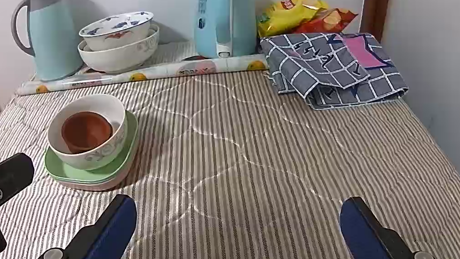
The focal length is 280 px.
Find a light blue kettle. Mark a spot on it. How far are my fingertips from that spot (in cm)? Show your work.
Where the fingertips would meet: at (241, 200), depth ≈ 12.9 cm
Light blue kettle: at (224, 26), depth ≈ 51.4 cm
Forward = object depth - fingertip depth = 51.4 - 12.9 = 38.5 cm
Right of the fingertips ≈ -2.9 cm
Down from the fingertips ≈ -22.0 cm
Straight-line distance = sqrt(forward^2 + right^2 + down^2) = sqrt(38.5^2 + (-2.9)^2 + (-22.0)^2) = 44.4 cm
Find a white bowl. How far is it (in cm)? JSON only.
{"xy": [105, 104], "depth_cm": 38.5}
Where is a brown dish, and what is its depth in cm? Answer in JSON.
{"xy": [85, 131], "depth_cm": 35.8}
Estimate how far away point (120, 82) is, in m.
0.558
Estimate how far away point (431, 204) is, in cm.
32.1
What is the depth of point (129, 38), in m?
0.534
